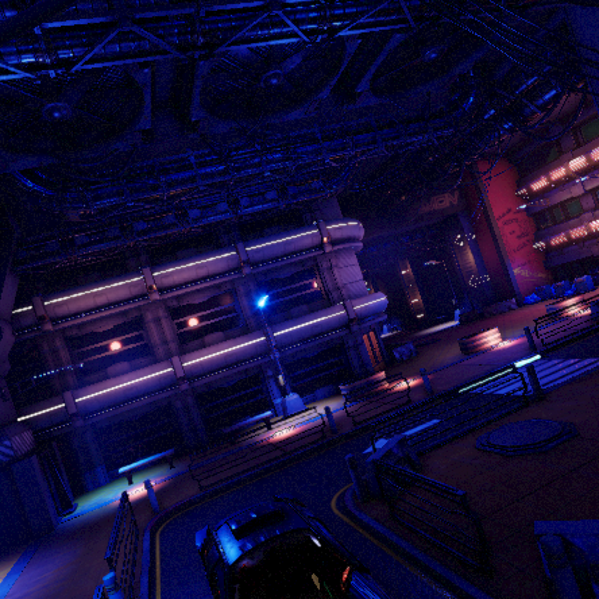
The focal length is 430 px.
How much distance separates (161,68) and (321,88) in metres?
5.31

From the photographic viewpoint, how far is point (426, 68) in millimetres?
17785

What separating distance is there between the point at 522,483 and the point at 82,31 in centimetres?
1105

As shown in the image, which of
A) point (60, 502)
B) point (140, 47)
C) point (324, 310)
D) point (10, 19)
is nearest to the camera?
point (10, 19)

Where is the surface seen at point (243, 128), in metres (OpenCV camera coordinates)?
(-2.01, -5.84, 15.39)

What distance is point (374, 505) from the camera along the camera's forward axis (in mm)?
9218

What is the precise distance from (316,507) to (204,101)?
40.8 feet

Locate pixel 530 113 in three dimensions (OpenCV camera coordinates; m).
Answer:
(11.41, -9.10, 23.22)

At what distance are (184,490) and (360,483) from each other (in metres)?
7.86

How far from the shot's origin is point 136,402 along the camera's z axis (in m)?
20.0

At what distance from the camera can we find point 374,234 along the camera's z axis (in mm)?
35586

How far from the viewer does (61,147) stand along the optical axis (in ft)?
44.0

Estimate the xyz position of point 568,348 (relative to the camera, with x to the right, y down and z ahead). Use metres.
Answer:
(11.10, 2.15, 18.69)

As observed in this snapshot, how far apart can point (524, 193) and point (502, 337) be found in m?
18.3

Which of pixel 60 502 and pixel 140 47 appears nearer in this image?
pixel 140 47

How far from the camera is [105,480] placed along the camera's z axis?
19.3 m

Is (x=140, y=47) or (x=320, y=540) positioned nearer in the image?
(x=320, y=540)

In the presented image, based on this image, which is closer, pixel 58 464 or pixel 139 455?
pixel 58 464

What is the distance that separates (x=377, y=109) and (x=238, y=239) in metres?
9.17

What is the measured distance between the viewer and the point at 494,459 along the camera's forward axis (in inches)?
385

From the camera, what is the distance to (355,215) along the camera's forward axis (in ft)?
117

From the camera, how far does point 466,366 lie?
810 inches

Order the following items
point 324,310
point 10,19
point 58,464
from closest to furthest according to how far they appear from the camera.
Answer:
point 10,19 → point 58,464 → point 324,310
